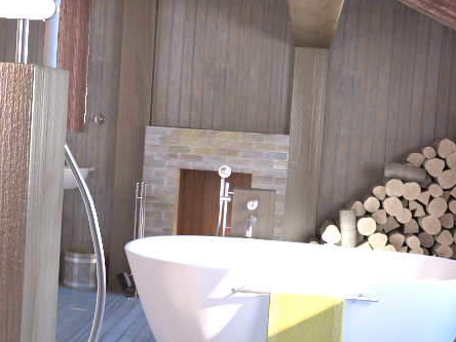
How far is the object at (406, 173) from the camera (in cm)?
670.8
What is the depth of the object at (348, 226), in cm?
671.6
